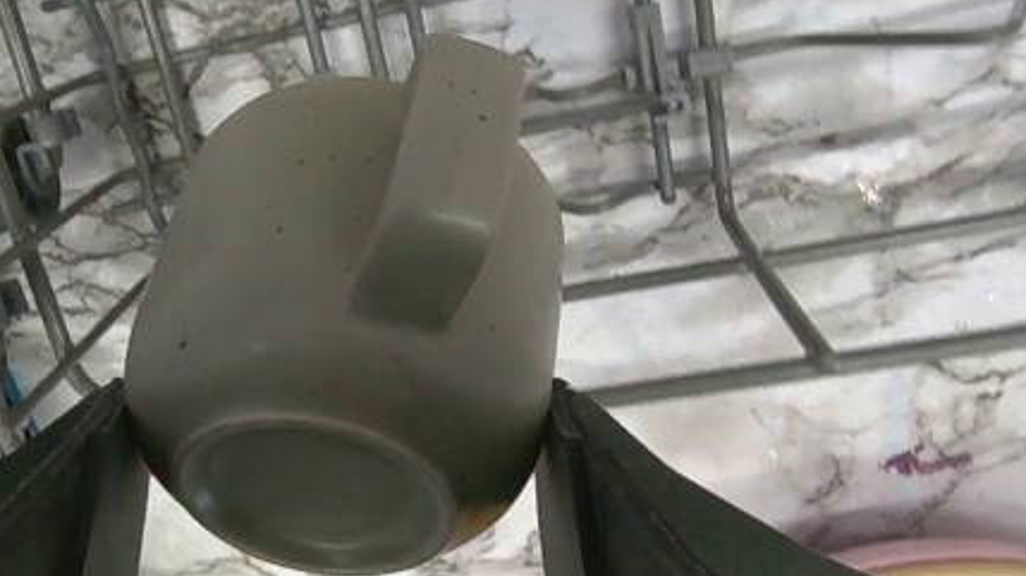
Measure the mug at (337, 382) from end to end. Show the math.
Physical size ≈ 7.2 cm
Edge pixels: (316, 569), (373, 80)
Apparent size = √((373 - 316)² + (569 - 80)²) = 492 px
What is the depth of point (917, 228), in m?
0.259
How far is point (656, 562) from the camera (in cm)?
8.1
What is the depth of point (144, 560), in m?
0.327
